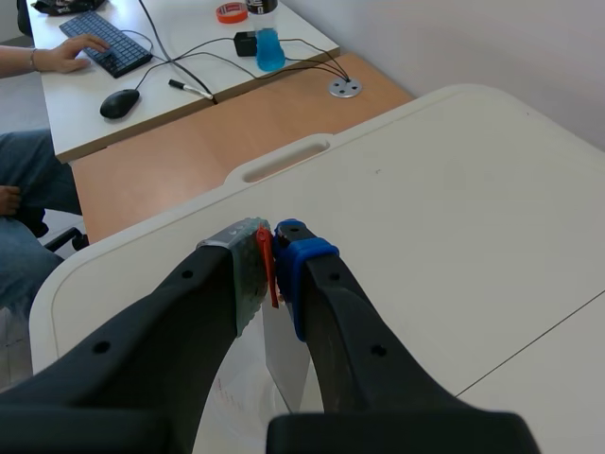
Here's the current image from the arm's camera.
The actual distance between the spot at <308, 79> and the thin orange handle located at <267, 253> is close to 82.3 centimeters.
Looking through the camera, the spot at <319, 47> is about 92.3 centimeters away.
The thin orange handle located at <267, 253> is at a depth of 12.0 centimeters.
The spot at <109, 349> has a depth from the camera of 6.4 centimeters.
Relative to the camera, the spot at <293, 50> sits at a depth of 92.3 centimeters.
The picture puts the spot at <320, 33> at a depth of 96.3 centimeters.
